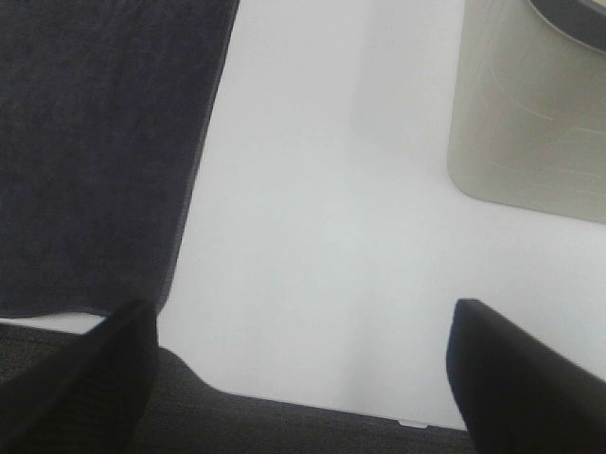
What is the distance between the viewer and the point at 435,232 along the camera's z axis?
0.389m

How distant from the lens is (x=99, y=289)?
1.186 ft

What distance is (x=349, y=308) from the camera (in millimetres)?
364

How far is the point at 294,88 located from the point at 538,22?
236 millimetres

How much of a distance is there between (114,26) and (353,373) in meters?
0.376

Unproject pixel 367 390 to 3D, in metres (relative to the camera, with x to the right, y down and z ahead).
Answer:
(0.046, 0.129, 0.342)

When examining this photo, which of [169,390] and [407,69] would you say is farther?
[407,69]

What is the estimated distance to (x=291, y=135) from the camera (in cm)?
42.4

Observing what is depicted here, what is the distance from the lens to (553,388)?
0.258ft

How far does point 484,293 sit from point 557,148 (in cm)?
12.2

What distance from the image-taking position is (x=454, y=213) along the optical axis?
39.5 cm

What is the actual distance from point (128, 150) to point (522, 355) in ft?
1.240

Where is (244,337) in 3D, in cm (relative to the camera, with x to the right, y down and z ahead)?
(-4.4, 9.5, 35.5)

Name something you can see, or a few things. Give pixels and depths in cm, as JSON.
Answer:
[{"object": "towel", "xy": [94, 162], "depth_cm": 40.2}]

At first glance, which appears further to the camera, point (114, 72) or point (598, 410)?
point (114, 72)

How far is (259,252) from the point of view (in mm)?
381

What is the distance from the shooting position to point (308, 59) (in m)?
0.457

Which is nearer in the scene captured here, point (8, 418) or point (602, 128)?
point (8, 418)
